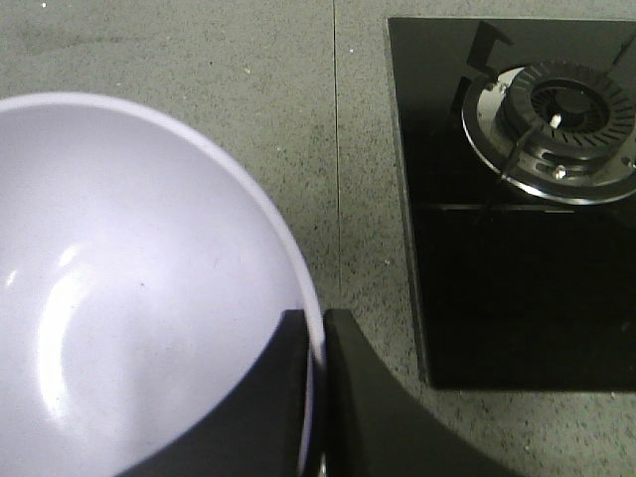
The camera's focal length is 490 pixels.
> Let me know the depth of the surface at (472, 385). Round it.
Depth: 34 cm.
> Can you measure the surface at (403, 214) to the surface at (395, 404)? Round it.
Around 34 cm, point to point.
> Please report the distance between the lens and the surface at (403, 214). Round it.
Maybe 41 cm.
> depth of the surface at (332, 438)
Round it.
9 cm, roughly.
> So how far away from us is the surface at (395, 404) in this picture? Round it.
8 cm, roughly.
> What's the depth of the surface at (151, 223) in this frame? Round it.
Somewhere near 15 cm.
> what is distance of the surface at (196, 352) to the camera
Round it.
Close to 15 cm.
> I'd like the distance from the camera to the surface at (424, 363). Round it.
Estimated at 35 cm.
